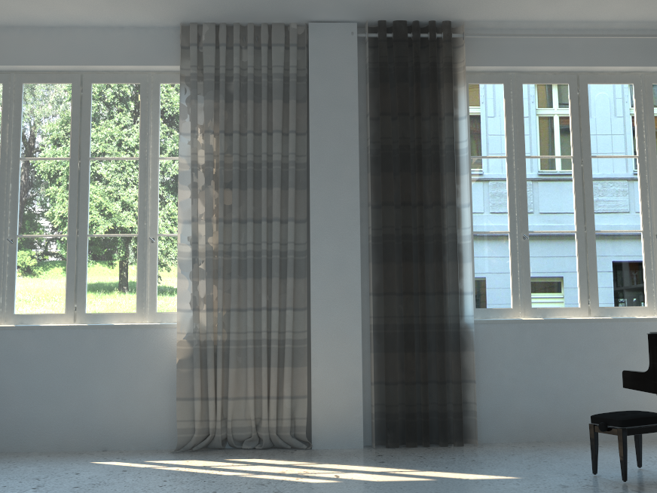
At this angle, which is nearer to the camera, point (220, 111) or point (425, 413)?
point (425, 413)

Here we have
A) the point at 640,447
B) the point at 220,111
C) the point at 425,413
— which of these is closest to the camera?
the point at 640,447

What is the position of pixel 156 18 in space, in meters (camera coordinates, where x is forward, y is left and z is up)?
(5.17, 1.31, 1.73)

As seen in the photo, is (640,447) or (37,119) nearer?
(640,447)

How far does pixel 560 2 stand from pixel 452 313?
2.43 m

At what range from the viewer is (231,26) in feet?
17.4

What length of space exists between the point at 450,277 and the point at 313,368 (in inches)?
47.8

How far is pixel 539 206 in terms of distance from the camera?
17.2 ft

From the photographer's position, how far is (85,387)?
496 centimetres

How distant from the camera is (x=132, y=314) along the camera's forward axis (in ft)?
16.8

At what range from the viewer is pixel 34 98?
534 centimetres

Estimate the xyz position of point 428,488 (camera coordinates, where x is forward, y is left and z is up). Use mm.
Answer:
(3534, -535, -1298)

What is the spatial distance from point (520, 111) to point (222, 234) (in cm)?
255

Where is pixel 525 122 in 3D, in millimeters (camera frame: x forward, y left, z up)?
(5346, -1584, 995)

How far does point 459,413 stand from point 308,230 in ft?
5.78

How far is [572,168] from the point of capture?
5299 mm

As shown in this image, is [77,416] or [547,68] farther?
[547,68]

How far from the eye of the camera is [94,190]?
5.25m

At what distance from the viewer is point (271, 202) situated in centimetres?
509

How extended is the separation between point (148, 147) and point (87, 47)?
899 millimetres

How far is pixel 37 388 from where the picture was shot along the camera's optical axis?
16.3ft

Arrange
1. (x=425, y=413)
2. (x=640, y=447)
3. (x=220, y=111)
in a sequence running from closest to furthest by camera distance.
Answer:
(x=640, y=447) < (x=425, y=413) < (x=220, y=111)

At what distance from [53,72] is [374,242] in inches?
113
